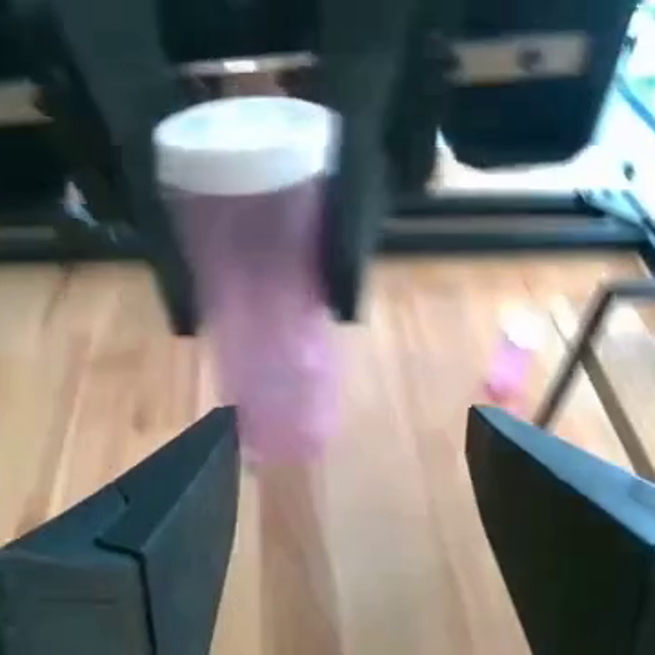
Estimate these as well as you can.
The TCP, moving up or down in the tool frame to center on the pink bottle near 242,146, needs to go 51 millimetres up.
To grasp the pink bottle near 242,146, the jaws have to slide left.
